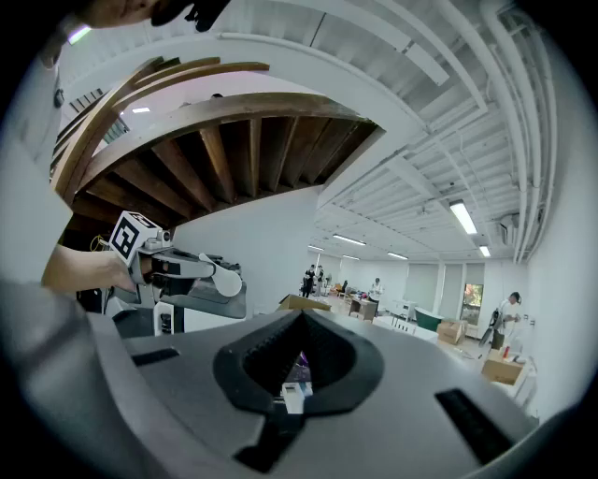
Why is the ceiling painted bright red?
The ceiling isn't red; it's white.
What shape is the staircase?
Curved, like an arc
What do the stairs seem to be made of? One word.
Wood
Which has more distance from the camera: the spot at pixel (224, 279) or the surface at (295, 230)?
the surface at (295, 230)
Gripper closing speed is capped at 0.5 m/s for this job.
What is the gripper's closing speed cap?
0.5 m/s
